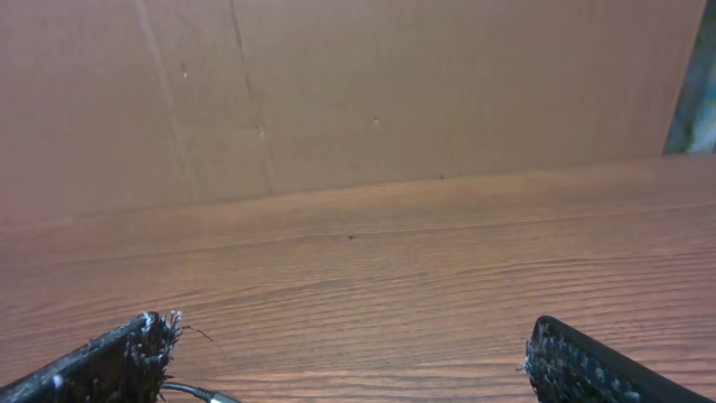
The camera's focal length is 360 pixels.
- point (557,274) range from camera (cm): 36.8
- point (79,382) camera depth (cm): 6.2
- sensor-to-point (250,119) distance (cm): 59.3
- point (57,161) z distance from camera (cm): 63.4
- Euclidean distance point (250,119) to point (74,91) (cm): 28.6
